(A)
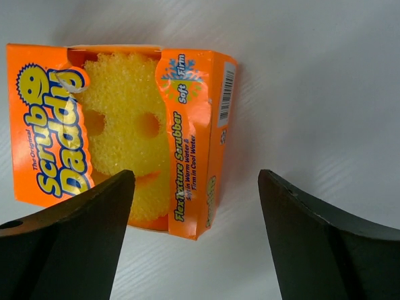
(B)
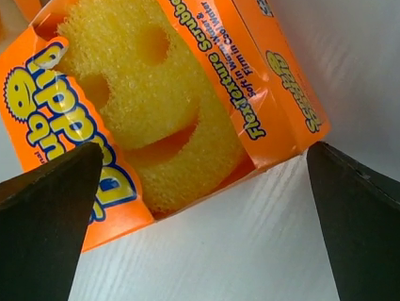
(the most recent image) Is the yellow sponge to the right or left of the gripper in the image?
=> Left
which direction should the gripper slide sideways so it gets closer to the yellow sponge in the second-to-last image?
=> Left
